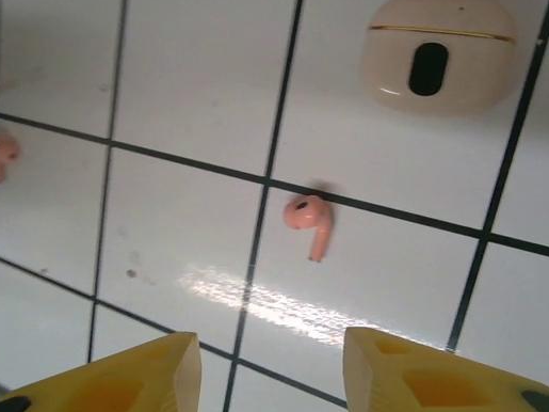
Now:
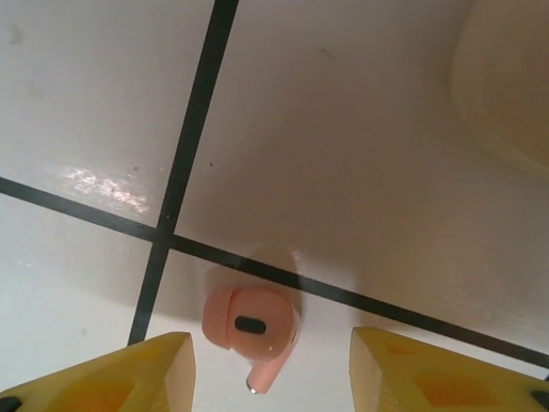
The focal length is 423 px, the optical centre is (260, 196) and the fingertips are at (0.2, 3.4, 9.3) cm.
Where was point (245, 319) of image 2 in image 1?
[300, 204]
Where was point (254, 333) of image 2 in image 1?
[303, 207]
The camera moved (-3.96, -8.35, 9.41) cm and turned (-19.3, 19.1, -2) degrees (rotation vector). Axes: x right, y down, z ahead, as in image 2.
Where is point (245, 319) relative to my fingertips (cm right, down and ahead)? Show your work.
In image 1: (300, 204)
Lens distortion: small
Without the rotation = (300, 204) rotated by (19.3, -19.1, 2) degrees = (156, 53)
Shift in y = 53 - 319 = -266 px
Pixels from centre = 53 - 196 = -143 px
Depth = (focal length · move down - pixels from centre · move ahead) / shift = (423 · (-8.35) - (-143) · 9.41) / (-266) = (-3532.05 - (-1345.63)) / (-266) = -2186.42 / (-266) = 8.2 cm
Right of the camera = (x - centre x) · depth / focal length = (245 - 260) · 8.2 / 423 = -0.3 cm
Down from the camera = (y - centre y) · depth / focal length = (319 - 196) · 8.2 / 423 = 2.4 cm
From the fingertips = (right, down, depth) - fingertips = (-0.3, 2.4, 8.2) - (0.2, 3.4, 9.3) = (-0.5, -1.0, -1.1) cm
If I closed now, would that point be between the fingertips? maybe
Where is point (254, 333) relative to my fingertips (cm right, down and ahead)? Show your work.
In image 1: (303, 207)
Lens distortion: small
Without the rotation = (303, 207) rotated by (19.3, -19.1, 2) degrees = (159, 56)
Shift in y = 56 - 333 = -277 px
Pixels from centre = 56 - 196 = -140 px
Depth = (focal length · move down - pixels from centre · move ahead) / shift = (423 · (-8.35) - (-140) · 9.41) / (-277) = (-3532.05 - (-1317.4)) / (-277) = -2214.65 / (-277) = 8.0 cm
Right of the camera = (x - centre x) · depth / focal length = (254 - 260) · 8.0 / 423 = -0.1 cm
Down from the camera = (y - centre y) · depth / focal length = (333 - 196) · 8.0 / 423 = 2.6 cm
From the fingertips = (right, down, depth) - fingertips = (-0.1, 2.6, 8.0) - (0.2, 3.4, 9.3) = (-0.3, -0.8, -1.3) cm
If I closed now, would that point be between the fingertips? maybe
